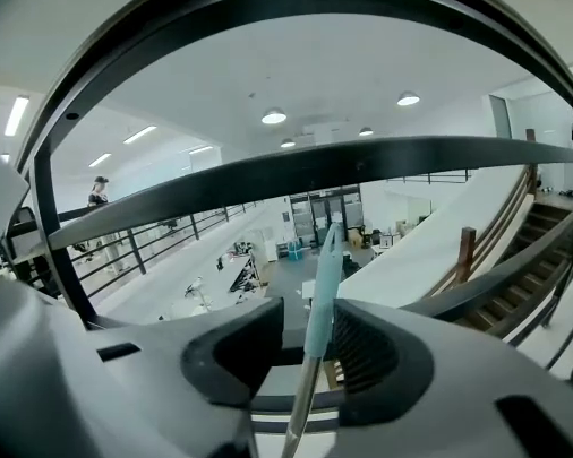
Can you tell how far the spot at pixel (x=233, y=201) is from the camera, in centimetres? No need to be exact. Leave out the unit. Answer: 12
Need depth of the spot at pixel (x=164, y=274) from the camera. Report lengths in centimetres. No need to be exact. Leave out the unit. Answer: 193
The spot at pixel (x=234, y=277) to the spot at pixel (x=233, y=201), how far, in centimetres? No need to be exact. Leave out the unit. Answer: 415
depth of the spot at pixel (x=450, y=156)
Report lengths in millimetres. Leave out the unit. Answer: 90
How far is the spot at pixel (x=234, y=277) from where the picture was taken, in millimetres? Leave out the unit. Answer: 3924
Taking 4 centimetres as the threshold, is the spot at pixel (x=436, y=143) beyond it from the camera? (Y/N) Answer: Y
